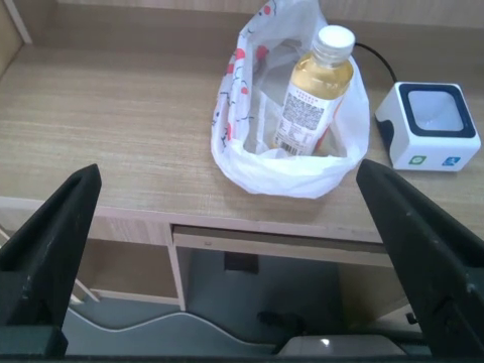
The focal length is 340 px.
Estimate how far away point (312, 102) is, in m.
0.366
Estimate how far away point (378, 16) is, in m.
0.637
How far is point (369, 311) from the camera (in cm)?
84.6
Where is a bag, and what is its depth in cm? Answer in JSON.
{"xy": [273, 172], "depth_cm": 35.9}
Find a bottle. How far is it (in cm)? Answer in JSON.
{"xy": [323, 71], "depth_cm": 34.3}
